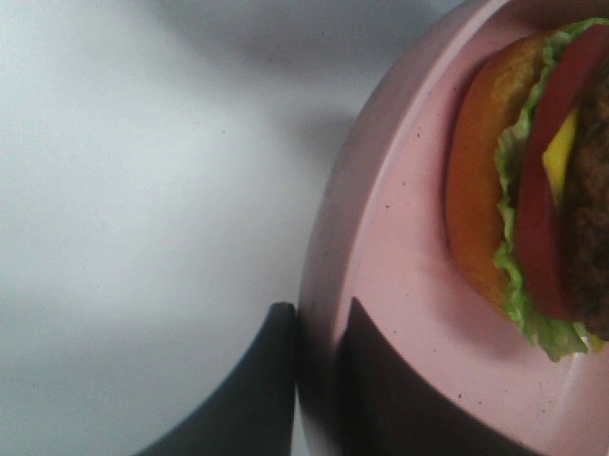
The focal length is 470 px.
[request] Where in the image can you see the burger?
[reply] [533, 189]
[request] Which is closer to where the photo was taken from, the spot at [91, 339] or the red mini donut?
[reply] red mini donut not visible
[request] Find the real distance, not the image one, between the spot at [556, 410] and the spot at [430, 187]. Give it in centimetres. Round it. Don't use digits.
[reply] ten centimetres
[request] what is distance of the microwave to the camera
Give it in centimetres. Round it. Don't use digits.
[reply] not in frame
